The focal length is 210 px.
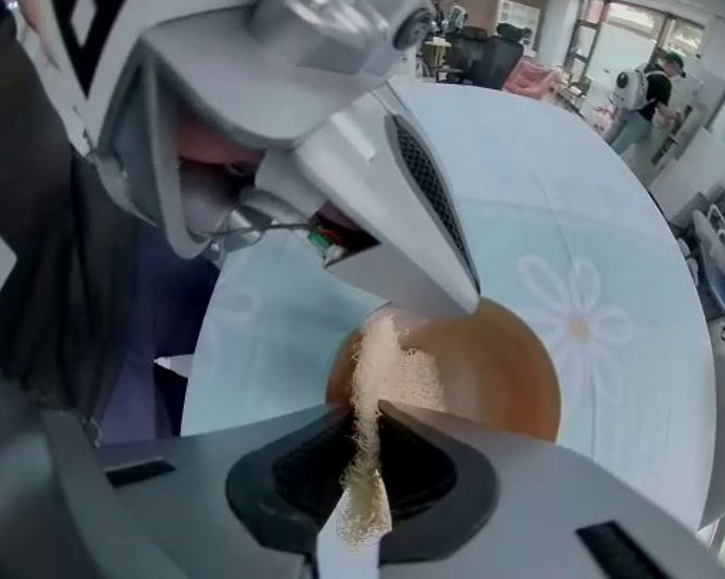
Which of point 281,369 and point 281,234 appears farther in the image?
point 281,234

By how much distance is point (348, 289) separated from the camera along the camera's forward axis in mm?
185

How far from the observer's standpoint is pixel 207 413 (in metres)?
0.15

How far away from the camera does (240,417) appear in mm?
148

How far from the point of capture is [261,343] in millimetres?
174

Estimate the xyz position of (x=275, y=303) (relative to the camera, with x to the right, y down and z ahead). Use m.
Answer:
(-0.080, 0.013, 0.189)

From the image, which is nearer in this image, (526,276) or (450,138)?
(526,276)

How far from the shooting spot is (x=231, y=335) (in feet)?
0.60

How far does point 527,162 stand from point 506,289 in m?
0.22

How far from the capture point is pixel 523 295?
0.521 ft

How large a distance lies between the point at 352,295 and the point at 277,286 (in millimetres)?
75

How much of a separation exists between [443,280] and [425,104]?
44.9 cm

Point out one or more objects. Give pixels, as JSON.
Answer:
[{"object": "brown bowl", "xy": [504, 370]}]

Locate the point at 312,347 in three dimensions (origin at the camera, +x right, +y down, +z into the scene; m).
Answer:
(-0.040, 0.047, 0.167)

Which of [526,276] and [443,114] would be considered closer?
[526,276]

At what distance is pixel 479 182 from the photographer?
222 mm

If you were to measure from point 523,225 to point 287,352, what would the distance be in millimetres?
260

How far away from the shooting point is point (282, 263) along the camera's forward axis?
208mm
